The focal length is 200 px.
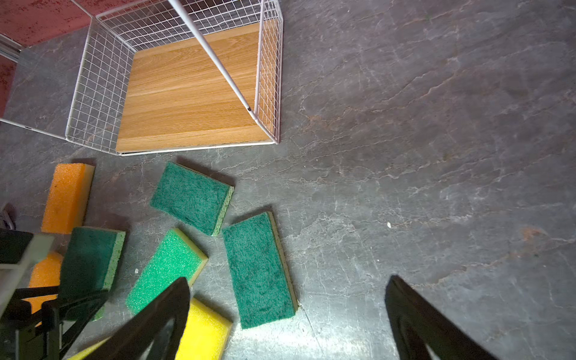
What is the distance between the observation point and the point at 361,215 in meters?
0.248

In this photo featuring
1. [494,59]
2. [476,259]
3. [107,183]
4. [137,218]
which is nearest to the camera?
[476,259]

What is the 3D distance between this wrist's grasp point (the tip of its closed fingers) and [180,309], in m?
0.045

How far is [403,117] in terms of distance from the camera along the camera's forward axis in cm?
25.5

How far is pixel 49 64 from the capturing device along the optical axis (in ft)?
1.592

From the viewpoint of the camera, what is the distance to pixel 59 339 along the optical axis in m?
0.227

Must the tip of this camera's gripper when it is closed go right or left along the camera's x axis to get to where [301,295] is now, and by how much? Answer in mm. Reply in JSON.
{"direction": "right", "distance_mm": 22}

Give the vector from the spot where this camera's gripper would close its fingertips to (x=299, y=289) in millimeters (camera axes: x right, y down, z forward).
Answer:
(19, 81, 156)

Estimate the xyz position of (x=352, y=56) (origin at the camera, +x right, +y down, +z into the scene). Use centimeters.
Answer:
(9.6, -15.7, 28.8)

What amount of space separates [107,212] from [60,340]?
176 millimetres

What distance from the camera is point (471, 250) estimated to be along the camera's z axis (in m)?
0.214

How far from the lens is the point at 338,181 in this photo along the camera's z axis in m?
0.262

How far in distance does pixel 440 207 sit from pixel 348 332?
0.549ft

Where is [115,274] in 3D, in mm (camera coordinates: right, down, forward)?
(-270, 150, 324)

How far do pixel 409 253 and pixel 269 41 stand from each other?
0.310 meters

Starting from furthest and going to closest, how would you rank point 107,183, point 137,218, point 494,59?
1. point 107,183
2. point 137,218
3. point 494,59

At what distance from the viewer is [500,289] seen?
20.2 cm

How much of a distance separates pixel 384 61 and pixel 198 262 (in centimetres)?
36.0

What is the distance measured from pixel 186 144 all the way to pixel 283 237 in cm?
20.2

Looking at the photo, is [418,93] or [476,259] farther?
[418,93]

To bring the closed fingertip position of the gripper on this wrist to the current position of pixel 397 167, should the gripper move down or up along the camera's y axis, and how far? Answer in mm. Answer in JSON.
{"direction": "up", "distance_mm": 59}

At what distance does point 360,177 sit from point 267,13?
25.1cm

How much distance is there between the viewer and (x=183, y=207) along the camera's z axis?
11.45 inches

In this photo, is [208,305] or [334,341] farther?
[208,305]

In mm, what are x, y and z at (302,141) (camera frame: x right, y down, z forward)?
(25, -44, 284)

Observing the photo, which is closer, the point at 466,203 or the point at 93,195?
the point at 466,203

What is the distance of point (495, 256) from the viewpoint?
208mm
